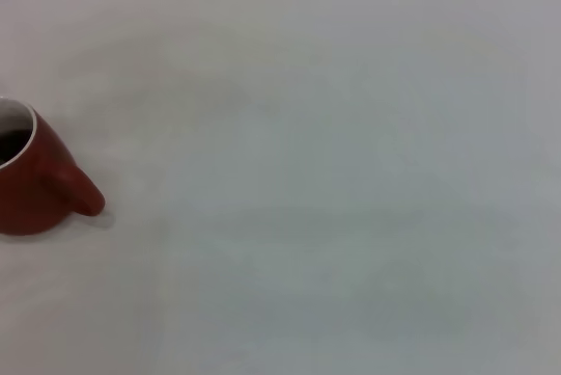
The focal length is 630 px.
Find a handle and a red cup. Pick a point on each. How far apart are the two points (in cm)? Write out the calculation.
Handle: at (65, 177), depth ≈ 49.3 cm
Red cup: at (45, 186), depth ≈ 49.6 cm
Offset in the image plane ≈ 1.8 cm
Depth offset = 49.6 − 49.3 = 0.3 cm
Total distance = √(offset in the image plane² + depth offset²) = √(1.8² + 0.3²) = 1.8 cm
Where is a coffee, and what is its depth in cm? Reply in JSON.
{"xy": [15, 140], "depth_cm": 51.6}
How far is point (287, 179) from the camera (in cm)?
58.3
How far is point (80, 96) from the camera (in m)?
0.634
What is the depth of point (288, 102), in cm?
63.0
